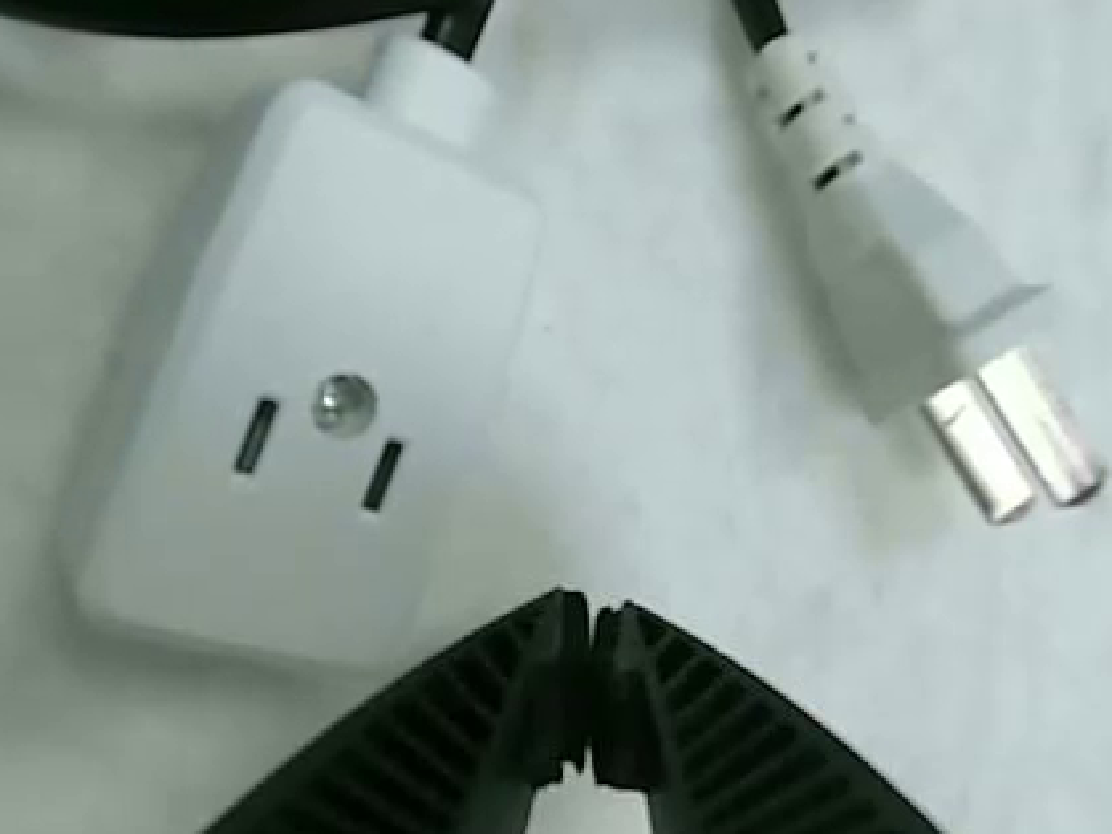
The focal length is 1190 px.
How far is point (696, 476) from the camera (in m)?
0.13
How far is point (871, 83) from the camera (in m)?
0.13
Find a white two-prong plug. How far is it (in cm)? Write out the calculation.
Location: (932, 312)
Opposite edges: (830, 307), (990, 248)
Size in the image = sqrt((990 - 830)**2 + (307 - 248)**2) = 171 px
Physical size ~ 1.7 cm
Depth = focal length * physical size / size in the image = 1190 * 1.7 / 171 = 11.8 cm
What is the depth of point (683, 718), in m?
0.11
